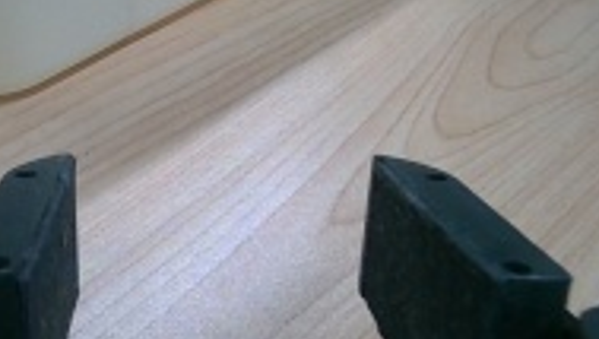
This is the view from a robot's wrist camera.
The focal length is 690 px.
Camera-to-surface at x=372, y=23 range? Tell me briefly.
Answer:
About 0.229 m from the camera.
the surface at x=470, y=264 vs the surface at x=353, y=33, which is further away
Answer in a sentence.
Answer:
That's the surface at x=353, y=33.
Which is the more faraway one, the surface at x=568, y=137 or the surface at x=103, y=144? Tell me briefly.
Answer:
The surface at x=568, y=137.
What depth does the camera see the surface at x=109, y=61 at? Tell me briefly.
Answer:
Somewhere near 0.197 m.
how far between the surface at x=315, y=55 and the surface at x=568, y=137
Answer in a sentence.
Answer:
They're about 0.072 m apart.
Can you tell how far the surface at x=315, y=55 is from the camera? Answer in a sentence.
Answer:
The camera is 0.214 m from the surface at x=315, y=55.
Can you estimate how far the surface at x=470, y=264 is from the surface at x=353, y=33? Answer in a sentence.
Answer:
The distance is about 0.154 m.
